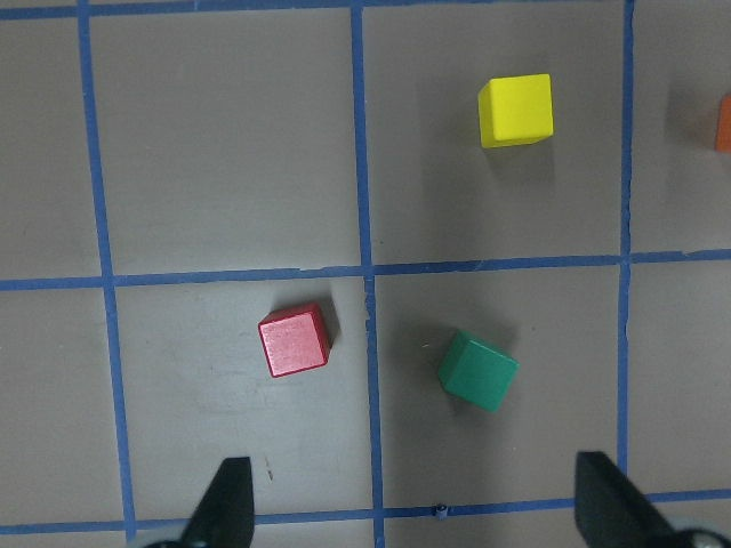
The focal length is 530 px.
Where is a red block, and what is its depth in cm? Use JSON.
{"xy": [292, 333], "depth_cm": 43.9}
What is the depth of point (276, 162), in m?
0.473
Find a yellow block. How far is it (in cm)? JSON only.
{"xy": [516, 109], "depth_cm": 42.8}
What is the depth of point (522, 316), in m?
0.494
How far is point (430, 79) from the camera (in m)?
0.470
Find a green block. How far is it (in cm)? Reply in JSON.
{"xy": [478, 371], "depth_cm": 44.7}
